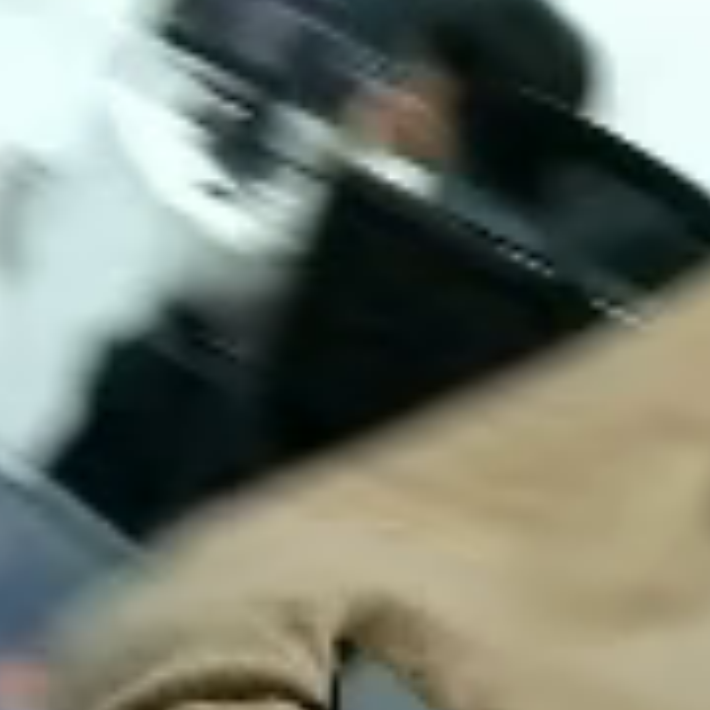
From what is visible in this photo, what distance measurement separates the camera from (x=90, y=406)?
2085mm

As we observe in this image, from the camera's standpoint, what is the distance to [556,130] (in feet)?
6.559

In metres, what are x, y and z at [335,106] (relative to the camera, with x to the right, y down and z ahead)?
(-0.029, -0.367, 2.813)

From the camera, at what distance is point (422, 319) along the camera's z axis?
179.4cm

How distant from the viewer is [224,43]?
2757 millimetres

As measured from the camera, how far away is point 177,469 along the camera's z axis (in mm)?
1992

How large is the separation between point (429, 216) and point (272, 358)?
21.8 cm

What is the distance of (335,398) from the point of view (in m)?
1.836

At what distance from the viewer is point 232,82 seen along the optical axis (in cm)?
277.3

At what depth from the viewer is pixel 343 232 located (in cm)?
181.0

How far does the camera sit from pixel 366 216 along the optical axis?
5.904ft

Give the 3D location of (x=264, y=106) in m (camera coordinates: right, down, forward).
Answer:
(-0.133, -0.364, 2.787)

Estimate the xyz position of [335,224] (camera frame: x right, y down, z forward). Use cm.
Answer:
(-1.9, -12.4, 181.2)
